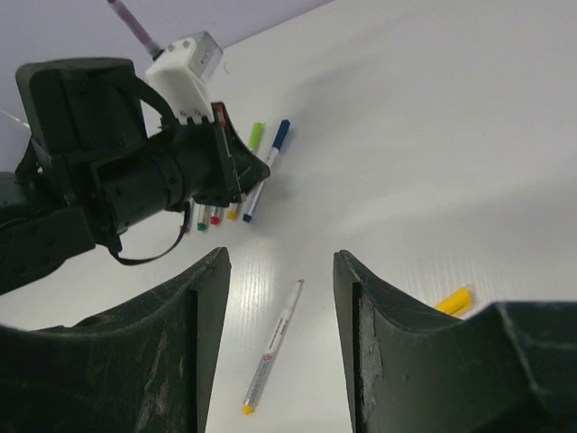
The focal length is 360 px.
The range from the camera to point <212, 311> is 119 millimeters.
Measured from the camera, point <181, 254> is 447 millimeters away.
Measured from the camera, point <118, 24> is 588 millimeters away.
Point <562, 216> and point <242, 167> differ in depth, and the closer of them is point <562, 216>.
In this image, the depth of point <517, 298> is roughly 272 millimeters.
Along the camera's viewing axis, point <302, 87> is 488 millimeters out.
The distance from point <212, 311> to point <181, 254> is 349 millimeters.
